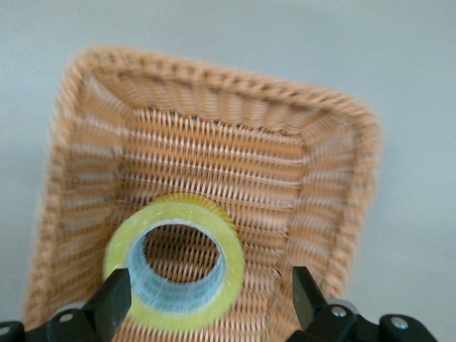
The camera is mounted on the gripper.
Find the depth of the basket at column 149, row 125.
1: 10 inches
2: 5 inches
1
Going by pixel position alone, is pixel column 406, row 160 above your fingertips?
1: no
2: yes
2
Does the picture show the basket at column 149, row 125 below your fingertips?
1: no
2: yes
1
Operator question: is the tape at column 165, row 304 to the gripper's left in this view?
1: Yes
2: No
1
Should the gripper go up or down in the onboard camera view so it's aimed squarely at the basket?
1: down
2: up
2
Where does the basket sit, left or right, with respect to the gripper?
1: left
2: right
1
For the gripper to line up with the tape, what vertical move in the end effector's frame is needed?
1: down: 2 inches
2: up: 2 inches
1
